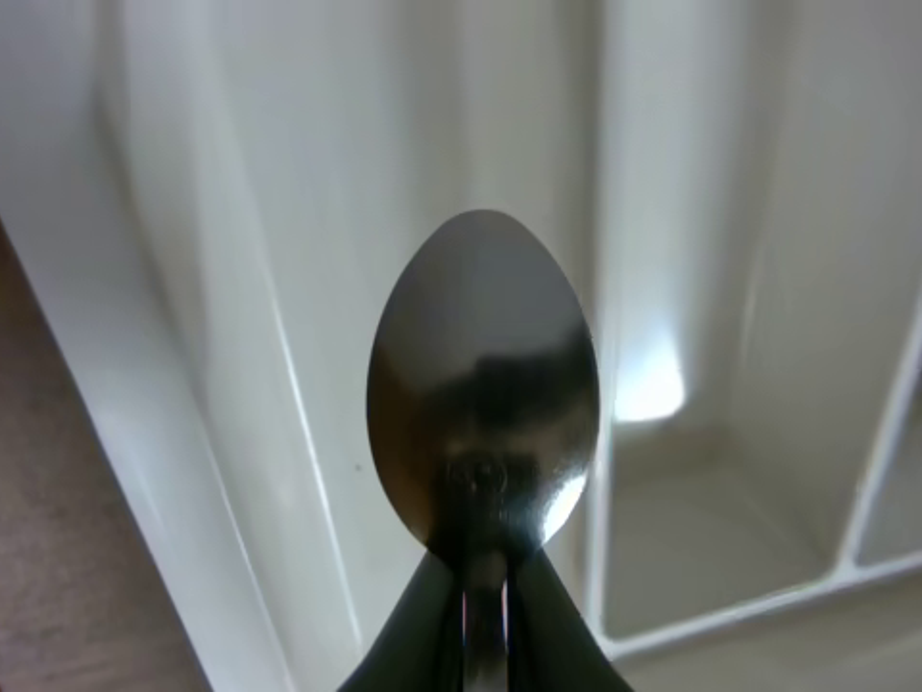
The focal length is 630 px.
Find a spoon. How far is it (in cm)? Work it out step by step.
Pixel: (483, 395)
Edges: (373, 450), (592, 450)
Apparent span = 592 − 373 = 219 px
Real span ≈ 2.7 cm
Depth = focal length × real span / apparent span = 630 × 2.7 / 219 = 7.8 cm
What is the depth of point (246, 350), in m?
0.153
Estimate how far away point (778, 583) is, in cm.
18.4
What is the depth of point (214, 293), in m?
0.143
